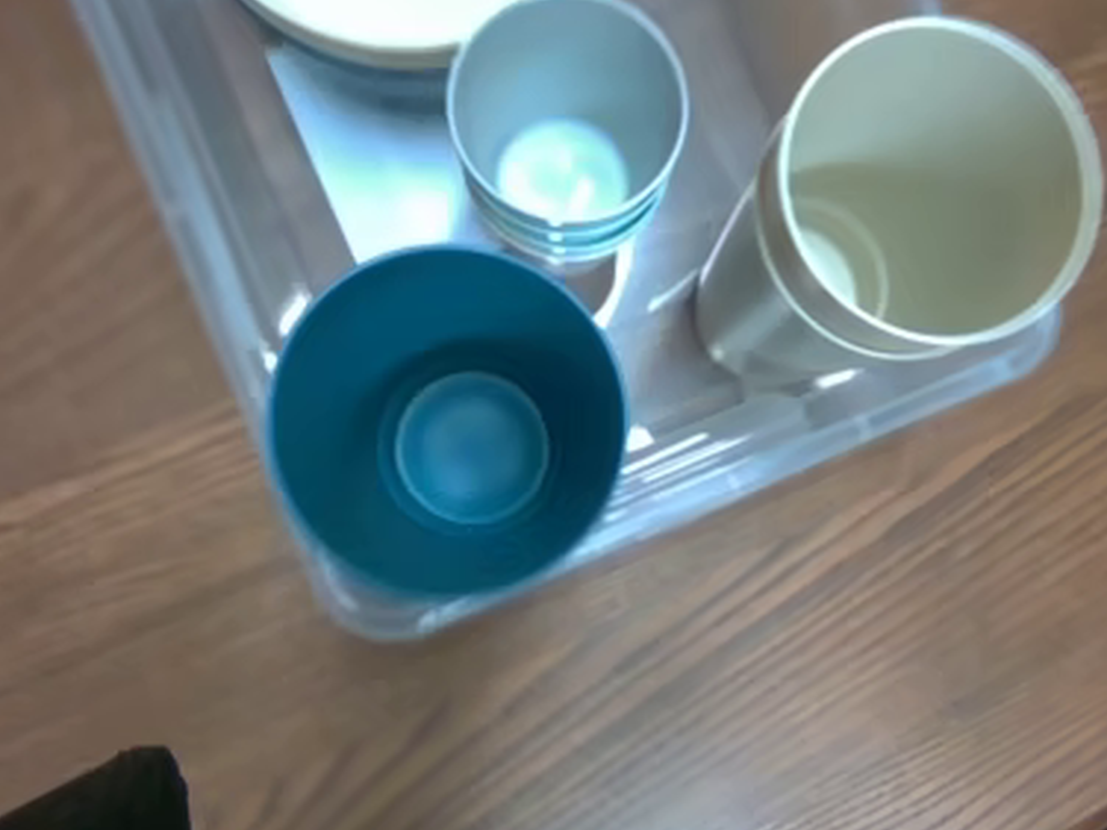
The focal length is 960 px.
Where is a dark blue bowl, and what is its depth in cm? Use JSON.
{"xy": [395, 425], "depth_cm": 33.0}
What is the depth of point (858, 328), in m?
0.269
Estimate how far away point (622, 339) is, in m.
0.453
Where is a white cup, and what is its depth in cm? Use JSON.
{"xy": [911, 233], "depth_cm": 36.0}
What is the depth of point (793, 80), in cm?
47.0
